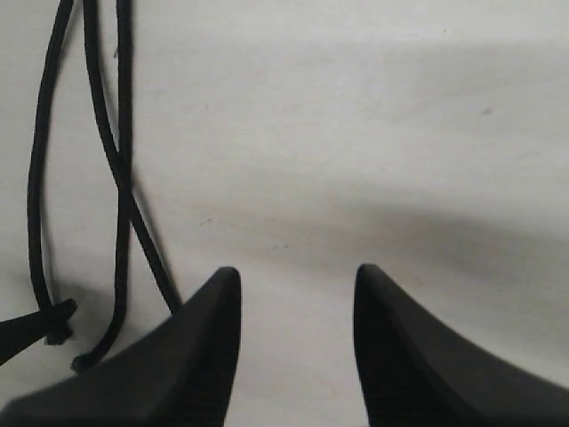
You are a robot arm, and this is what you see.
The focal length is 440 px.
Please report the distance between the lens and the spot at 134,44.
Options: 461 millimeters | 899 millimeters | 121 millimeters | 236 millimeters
236 millimeters
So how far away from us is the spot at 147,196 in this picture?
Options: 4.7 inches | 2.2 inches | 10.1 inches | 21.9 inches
10.1 inches
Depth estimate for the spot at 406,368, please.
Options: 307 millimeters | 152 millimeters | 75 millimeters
75 millimeters
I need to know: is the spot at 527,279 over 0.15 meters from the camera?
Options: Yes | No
Yes
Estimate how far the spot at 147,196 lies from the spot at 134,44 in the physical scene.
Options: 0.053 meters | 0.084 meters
0.084 meters
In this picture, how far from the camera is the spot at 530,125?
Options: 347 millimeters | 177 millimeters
177 millimeters
